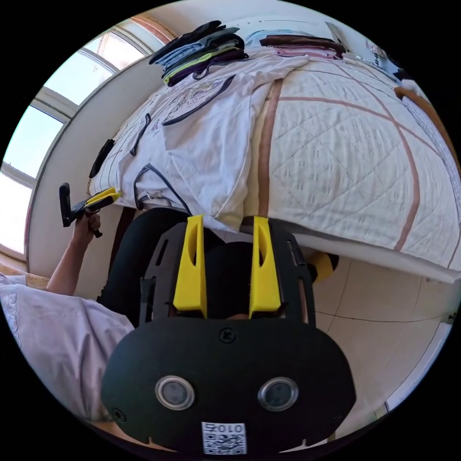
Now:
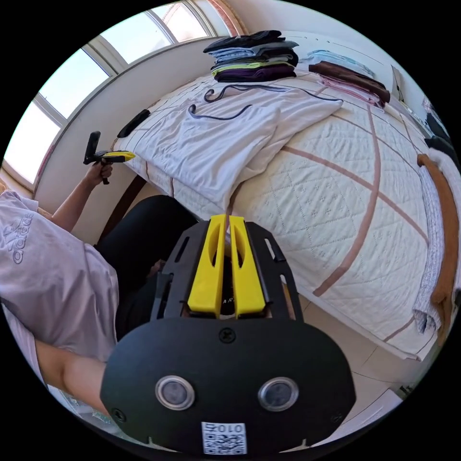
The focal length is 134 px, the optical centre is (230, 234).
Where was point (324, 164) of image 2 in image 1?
[343, 104]
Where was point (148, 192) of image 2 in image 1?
hidden
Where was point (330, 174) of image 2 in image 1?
[355, 112]
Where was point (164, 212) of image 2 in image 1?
[165, 228]
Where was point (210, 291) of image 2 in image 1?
moved
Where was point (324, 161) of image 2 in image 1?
[341, 101]
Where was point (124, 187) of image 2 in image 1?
[113, 228]
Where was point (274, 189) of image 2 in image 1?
[316, 135]
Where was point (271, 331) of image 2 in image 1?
on the gripper
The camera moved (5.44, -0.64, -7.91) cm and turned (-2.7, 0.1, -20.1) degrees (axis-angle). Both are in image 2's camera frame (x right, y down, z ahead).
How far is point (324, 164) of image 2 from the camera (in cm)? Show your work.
Match in image 1: (343, 104)
Lens distortion: too large to triangulate
Depth ≈ 15.0 cm
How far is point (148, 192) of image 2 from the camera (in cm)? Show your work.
Match in image 1: hidden, so can't triangulate
Depth ≈ 119.7 cm
